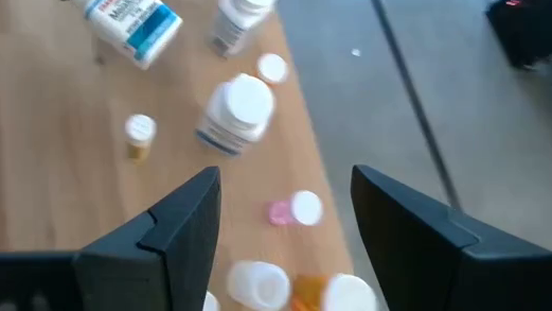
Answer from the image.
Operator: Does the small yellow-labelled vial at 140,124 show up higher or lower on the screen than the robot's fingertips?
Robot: Higher
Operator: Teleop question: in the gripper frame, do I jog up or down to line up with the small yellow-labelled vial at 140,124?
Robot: Down
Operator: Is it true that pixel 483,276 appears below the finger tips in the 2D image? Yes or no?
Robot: Yes
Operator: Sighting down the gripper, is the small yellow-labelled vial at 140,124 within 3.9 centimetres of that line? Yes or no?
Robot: No
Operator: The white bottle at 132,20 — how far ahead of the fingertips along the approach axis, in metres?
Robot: 0.19 metres
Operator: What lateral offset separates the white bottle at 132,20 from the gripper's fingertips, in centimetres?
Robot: 11 centimetres to the left
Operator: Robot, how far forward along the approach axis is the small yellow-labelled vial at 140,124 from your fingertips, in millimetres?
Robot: 122 millimetres
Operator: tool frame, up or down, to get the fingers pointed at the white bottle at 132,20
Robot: Up
